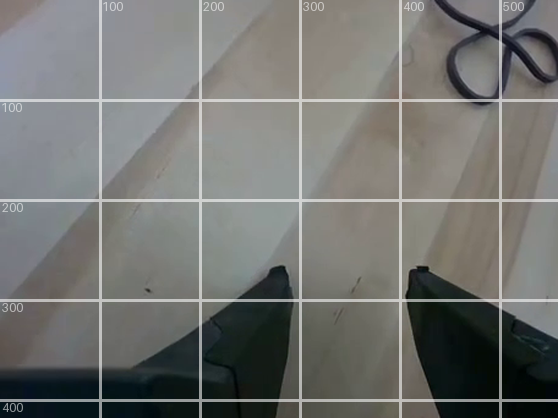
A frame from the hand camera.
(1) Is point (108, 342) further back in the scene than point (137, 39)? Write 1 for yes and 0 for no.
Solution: 0
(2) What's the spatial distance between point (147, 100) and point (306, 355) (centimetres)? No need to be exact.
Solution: ~8 centimeters.
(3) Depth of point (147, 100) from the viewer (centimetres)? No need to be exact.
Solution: ~11 centimeters.
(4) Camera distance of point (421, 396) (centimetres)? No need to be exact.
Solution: ~12 centimeters.
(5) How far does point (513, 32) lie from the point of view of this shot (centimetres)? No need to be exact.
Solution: ~17 centimeters.
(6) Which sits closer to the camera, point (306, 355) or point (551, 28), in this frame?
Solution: Point (306, 355).
